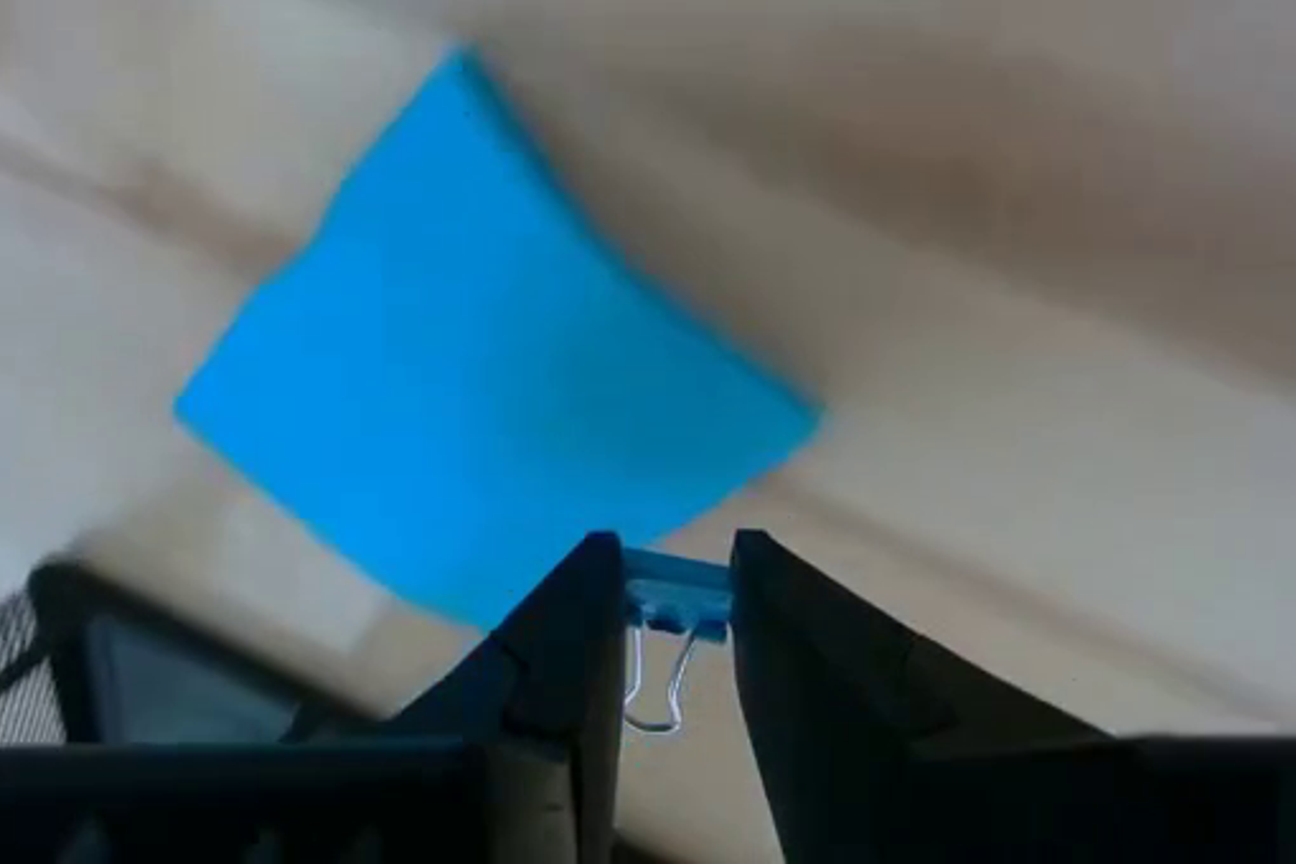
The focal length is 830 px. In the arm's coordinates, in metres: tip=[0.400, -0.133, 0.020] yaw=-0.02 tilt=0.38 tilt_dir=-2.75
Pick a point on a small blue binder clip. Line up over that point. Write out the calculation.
Small blue binder clip: pixel (674, 600)
Where the gripper would land: (667, 559)
Error right in the image ≈ 0.003 m
Error up in the image ≈ 0.000 m
Image right, in the arm's axes = (cos(yaw), sin(yaw)) = (cos(-0.02), sin(-0.02)) = (1.000, -0.020)
Image up, in the arm's axes = (-sin(yaw), cos(yaw)) = (0.020, 1.000)
Move = error right × image right + error up × image up = 0.003 × (1.000, -0.020) + 0.000 × (0.020, 1.000) = (0.003, 0.000) m
Target = tip + move = (0.400, -0.133) + (0.003, 0.000) = (0.403, -0.133) m
Distance to move = √(0.003² + 0.000²) = 0.003 m
Lined up before the move (within 0.02 m)? 0.003 < 0.02, so yes
